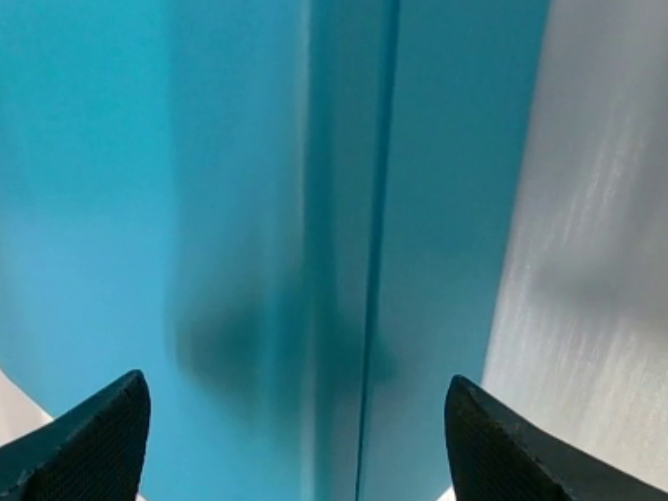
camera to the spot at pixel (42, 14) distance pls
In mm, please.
136 millimetres

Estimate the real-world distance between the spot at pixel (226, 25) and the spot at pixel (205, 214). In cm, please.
3.4 centimetres

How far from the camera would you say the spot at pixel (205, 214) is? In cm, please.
12.0 centimetres

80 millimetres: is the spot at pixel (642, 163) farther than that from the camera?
yes

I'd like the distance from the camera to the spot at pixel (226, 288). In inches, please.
4.9 inches

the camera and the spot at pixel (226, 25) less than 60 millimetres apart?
no

